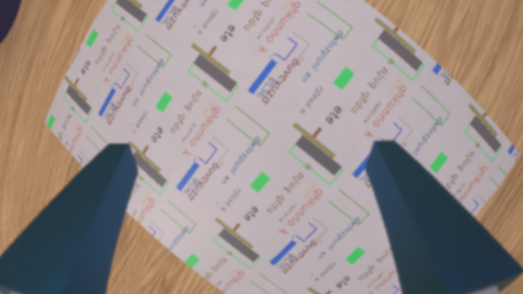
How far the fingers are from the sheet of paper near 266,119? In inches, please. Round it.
4 in.
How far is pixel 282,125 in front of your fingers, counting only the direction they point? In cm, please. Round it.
8 cm.
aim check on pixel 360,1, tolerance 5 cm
No.
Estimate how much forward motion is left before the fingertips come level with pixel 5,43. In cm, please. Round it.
16 cm.
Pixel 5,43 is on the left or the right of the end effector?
Left.
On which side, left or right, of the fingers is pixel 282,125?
Right.
